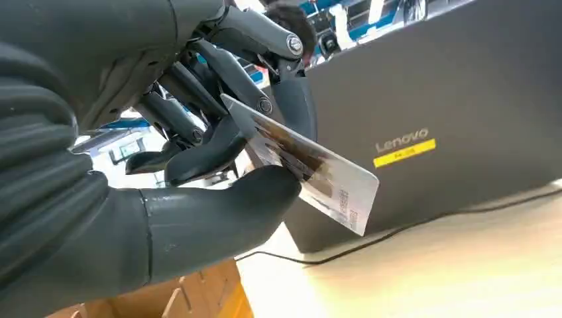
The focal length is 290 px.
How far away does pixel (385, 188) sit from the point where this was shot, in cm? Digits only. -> 37.2
